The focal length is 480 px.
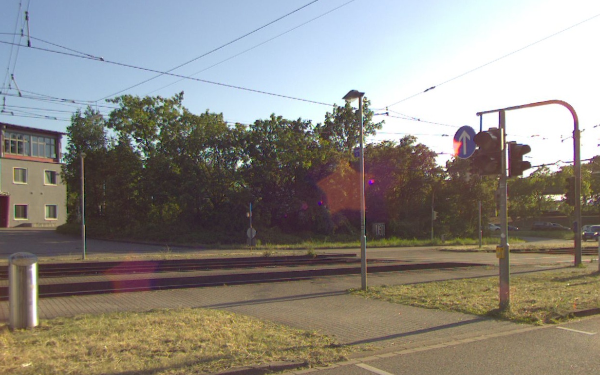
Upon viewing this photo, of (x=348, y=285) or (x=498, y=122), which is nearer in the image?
(x=498, y=122)

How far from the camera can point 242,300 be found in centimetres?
906

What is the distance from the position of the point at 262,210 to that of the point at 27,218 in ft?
107

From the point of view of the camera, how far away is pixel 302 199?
44755 millimetres

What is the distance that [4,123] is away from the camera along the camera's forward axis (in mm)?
55720

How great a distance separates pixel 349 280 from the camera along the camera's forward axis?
11988 millimetres

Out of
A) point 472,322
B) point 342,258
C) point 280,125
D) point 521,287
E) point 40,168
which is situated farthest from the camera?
point 40,168

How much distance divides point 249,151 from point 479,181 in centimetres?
3109

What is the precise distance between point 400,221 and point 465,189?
15.9m

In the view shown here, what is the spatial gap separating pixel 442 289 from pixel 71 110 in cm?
4402

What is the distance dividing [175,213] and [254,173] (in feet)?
30.2

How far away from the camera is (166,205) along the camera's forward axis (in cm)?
4603

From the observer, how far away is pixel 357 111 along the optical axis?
37.3 ft

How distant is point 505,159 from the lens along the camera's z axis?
8.66m

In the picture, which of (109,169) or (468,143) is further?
(109,169)

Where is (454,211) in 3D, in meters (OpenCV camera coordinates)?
(18.05, 2.71, 57.83)

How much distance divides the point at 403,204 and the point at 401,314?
166ft

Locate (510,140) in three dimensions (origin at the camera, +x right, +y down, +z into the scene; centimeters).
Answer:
(366, -78, 878)

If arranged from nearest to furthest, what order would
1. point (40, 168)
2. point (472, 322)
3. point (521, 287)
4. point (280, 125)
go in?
point (472, 322) < point (521, 287) < point (280, 125) < point (40, 168)

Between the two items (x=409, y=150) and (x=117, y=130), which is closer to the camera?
(x=117, y=130)

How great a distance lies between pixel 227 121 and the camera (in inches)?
2099

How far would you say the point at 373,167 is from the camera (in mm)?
54338

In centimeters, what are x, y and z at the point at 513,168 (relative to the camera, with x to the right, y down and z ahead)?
(369, -30, 869)
